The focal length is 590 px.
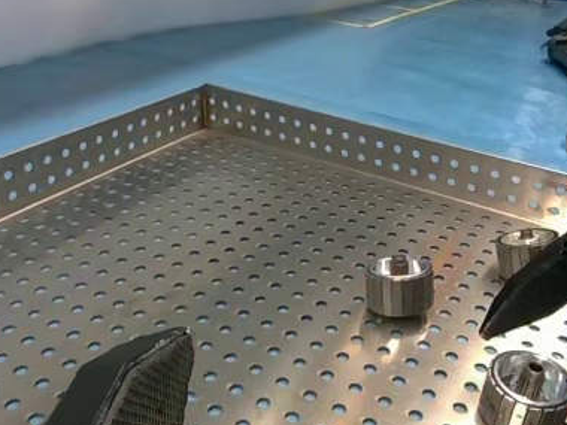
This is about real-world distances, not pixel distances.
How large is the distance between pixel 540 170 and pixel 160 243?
9.84 inches

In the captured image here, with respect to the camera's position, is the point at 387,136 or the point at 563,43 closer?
the point at 387,136

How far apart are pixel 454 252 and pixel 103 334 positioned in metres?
0.207

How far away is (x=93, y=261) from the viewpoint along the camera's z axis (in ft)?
1.126

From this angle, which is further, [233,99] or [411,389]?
[233,99]

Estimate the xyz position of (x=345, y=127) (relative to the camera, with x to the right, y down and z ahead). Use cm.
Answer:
(4.8, -6.4, 45.3)

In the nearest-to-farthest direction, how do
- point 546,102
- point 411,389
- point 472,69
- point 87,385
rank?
point 87,385, point 411,389, point 546,102, point 472,69

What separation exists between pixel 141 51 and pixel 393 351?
1.875 ft

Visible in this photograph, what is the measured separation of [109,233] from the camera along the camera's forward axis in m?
0.371

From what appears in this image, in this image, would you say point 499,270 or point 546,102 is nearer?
point 499,270

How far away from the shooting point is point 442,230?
37.9 centimetres

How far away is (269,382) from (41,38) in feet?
1.896

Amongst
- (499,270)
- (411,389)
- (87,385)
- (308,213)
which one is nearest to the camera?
(87,385)

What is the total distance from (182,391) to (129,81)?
0.582m

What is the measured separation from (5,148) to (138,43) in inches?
12.50

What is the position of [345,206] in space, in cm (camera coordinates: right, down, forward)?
(4.3, -0.3, 40.7)

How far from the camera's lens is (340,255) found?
0.352m

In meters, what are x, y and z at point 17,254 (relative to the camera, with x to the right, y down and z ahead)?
(-0.154, 0.025, 0.353)

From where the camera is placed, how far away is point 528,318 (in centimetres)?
26.1

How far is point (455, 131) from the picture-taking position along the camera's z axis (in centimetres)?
54.5

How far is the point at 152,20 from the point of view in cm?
80.8

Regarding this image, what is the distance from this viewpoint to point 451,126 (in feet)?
1.822

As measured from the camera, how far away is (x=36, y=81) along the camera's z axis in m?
0.629
